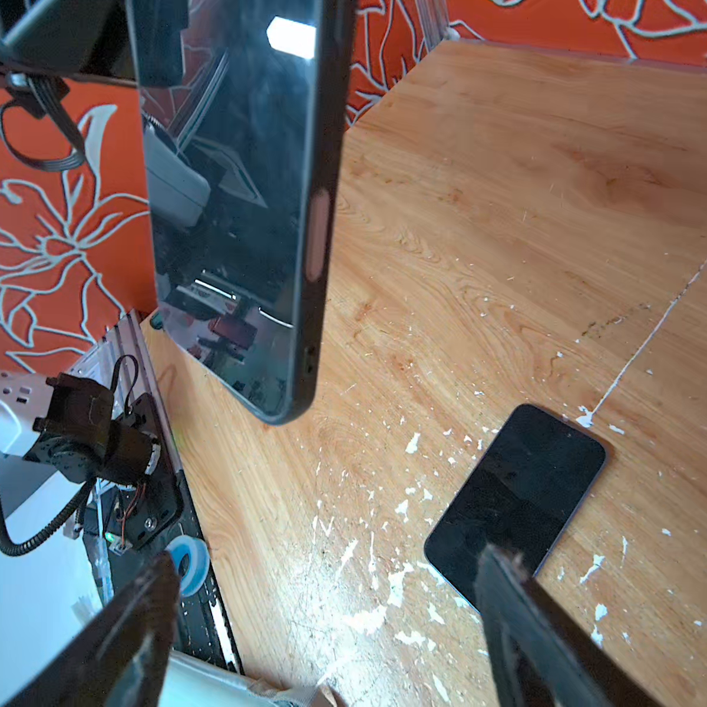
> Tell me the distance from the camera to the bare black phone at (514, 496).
About 30.5 cm.
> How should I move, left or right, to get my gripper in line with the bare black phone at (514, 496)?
Right for the bare black phone at (514, 496).
